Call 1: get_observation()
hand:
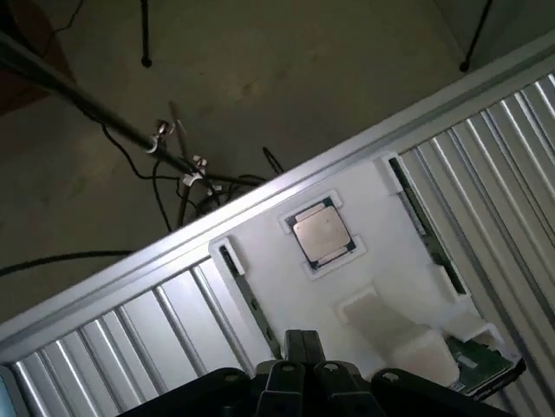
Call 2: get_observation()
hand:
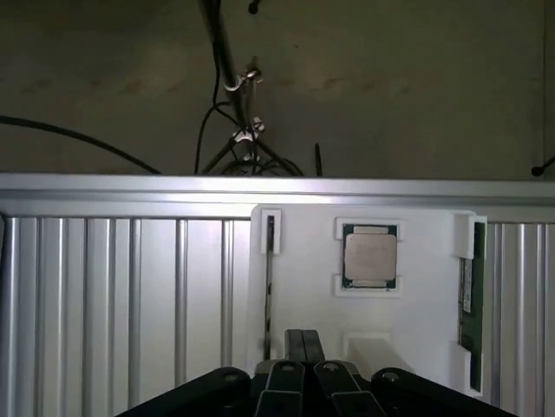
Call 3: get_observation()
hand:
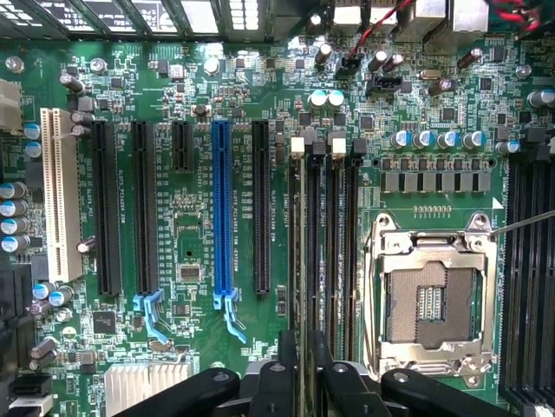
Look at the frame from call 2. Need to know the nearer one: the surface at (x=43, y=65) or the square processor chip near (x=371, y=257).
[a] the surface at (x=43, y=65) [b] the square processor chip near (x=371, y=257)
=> b
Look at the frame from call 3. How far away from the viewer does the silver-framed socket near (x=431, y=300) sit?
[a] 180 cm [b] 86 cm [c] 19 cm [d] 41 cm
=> c
